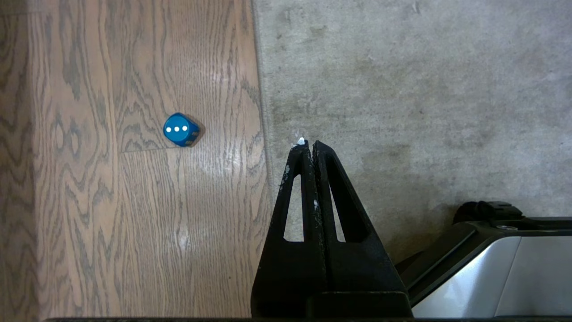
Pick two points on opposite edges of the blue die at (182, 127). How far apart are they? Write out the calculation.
True span ≈ 5.0 cm
Endpoints: (172, 141), (189, 119)
Apparent span = √((189 − 172)² + (141 − 119)²) = 28 px
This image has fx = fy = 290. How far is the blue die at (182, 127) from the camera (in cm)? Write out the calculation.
Distance from the camera = focal length × true span / apparent span = 290 × 5.0 / 28 = 51.8 cm
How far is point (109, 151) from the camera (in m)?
0.574
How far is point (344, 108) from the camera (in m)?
0.561
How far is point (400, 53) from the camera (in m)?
0.558
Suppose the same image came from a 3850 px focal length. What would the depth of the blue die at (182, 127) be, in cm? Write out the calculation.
Distance from the camera = focal length × true span / apparent span = 3850 × 5.0 / 28 = 687.5 cm
